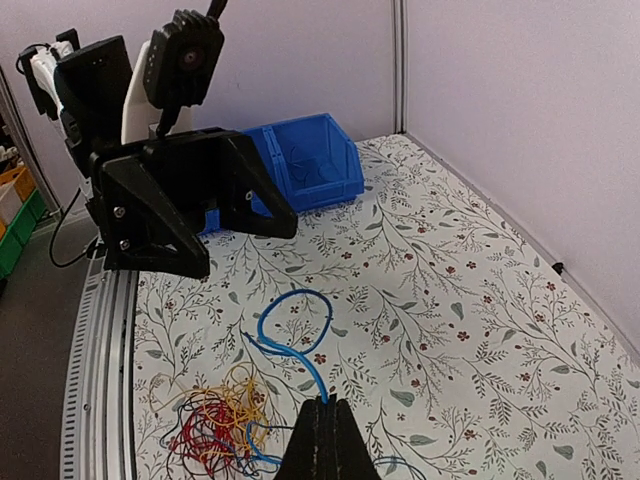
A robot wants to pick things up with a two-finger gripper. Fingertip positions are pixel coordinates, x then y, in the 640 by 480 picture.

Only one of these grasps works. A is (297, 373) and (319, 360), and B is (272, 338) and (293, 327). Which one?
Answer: A

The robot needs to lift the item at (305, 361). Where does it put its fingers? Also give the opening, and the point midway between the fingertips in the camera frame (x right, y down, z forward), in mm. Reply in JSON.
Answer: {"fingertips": [[296, 371], [314, 358]], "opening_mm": 29, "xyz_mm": [-20, 164, 419]}

